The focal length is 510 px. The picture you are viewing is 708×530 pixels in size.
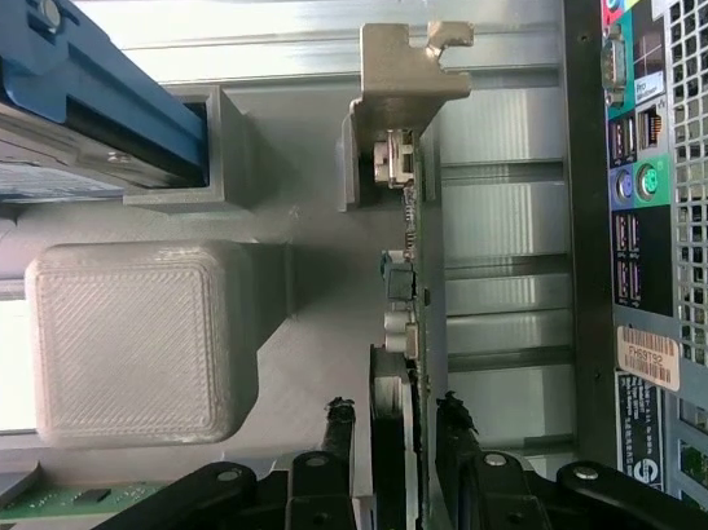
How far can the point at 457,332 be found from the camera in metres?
0.22

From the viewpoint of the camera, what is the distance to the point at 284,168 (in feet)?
0.69

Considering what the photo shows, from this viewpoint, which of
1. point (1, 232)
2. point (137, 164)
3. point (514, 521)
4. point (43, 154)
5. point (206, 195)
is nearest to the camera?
point (514, 521)

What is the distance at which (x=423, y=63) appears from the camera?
0.09 meters

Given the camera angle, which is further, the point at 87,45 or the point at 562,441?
the point at 562,441

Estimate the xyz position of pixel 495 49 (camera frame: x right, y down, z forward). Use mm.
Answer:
(59, -90, 210)

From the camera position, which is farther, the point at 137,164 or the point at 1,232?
the point at 1,232

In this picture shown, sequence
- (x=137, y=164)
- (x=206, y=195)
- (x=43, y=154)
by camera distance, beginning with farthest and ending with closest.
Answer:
(x=206, y=195) > (x=137, y=164) > (x=43, y=154)

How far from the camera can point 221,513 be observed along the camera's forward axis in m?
0.09

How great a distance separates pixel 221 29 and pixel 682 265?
19.4 centimetres

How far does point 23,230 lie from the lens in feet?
0.68

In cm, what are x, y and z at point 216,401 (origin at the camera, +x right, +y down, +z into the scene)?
(-1.8, 1.8, 6.9)

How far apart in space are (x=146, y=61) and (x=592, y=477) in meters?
0.21

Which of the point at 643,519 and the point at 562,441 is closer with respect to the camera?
the point at 643,519

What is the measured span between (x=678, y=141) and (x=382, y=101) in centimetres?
11.4

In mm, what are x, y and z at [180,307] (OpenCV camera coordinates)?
(-23, 6, 68)

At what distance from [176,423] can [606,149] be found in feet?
0.61

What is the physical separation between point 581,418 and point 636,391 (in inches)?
0.95

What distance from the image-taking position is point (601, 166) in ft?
0.64

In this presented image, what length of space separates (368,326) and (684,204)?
12.1cm

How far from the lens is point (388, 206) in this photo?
0.21 metres

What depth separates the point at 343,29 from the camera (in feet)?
0.69

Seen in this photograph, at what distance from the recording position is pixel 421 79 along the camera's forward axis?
8.7 cm
